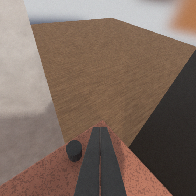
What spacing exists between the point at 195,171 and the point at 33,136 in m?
0.78

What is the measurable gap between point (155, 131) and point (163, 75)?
1858 mm

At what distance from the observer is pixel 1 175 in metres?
0.65

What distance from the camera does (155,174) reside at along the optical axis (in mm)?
724

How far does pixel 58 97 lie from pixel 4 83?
3.728 feet

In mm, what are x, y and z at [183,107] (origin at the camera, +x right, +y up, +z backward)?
(319, -37, -428)

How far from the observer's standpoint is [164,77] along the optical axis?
203.4 centimetres

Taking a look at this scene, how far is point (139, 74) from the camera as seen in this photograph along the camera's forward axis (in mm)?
2037

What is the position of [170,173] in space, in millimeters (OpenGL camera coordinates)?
(388, -403, -619)

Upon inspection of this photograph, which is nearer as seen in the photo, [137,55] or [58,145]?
[58,145]

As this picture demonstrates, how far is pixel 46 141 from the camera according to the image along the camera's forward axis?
28.41 inches

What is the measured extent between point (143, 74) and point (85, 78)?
102.5cm

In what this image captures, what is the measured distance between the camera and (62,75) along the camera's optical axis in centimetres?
184.2

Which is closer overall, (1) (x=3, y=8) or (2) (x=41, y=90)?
(1) (x=3, y=8)

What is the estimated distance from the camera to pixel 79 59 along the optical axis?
2246mm

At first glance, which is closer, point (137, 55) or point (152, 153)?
point (152, 153)

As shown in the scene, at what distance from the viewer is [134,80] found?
1.90 meters

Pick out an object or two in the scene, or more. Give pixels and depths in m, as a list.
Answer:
- cap (74,150): 0.126 m
